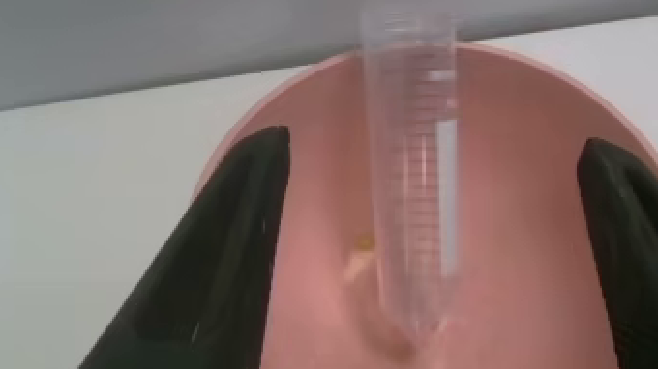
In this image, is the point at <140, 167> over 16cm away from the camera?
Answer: yes
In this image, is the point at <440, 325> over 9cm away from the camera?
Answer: yes
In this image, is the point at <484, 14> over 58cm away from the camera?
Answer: no
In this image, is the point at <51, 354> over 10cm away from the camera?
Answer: yes
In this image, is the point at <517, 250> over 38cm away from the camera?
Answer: no
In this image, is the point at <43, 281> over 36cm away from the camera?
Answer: no
